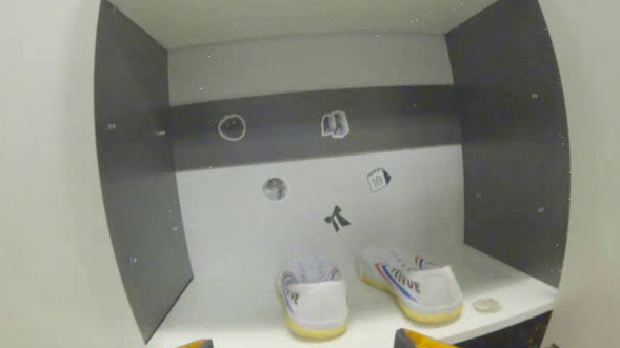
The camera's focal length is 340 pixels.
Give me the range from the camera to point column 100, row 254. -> I'd estimate 24.5 centimetres.
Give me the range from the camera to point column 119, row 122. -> I'd estimate 33.0 centimetres.
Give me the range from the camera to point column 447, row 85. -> I'd estimate 56.9 centimetres.
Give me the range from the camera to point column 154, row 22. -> I'd estimate 38.2 centimetres.
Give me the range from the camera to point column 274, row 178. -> I'd estimate 55.5 centimetres.
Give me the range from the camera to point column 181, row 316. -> I'd estimate 40.2 centimetres.
